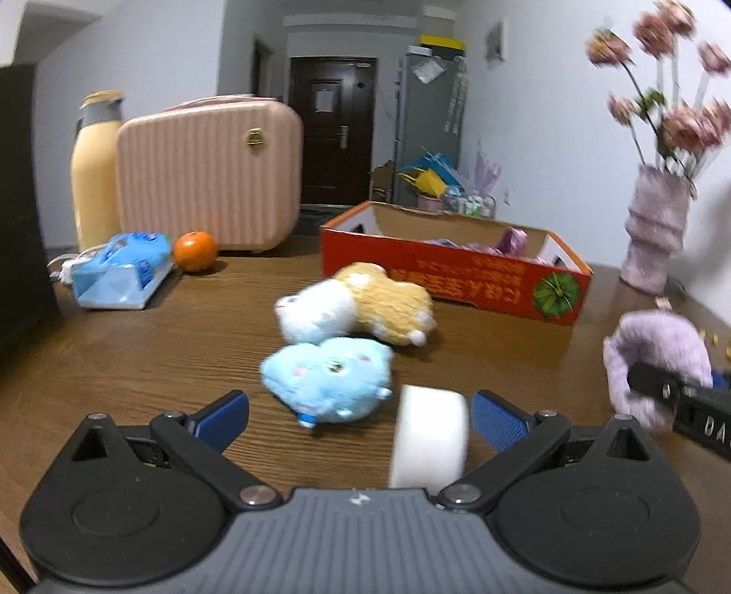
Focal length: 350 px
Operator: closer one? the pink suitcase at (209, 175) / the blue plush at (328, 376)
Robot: the blue plush
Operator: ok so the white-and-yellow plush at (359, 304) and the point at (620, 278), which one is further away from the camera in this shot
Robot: the point at (620, 278)
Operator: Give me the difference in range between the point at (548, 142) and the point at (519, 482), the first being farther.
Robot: about 125.5 cm
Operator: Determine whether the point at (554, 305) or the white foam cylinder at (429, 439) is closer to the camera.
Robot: the white foam cylinder at (429, 439)
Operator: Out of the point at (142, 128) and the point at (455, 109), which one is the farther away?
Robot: the point at (455, 109)
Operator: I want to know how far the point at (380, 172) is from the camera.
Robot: about 432.7 cm
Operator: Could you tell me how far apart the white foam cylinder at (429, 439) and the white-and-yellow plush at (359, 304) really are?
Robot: about 17.2 cm
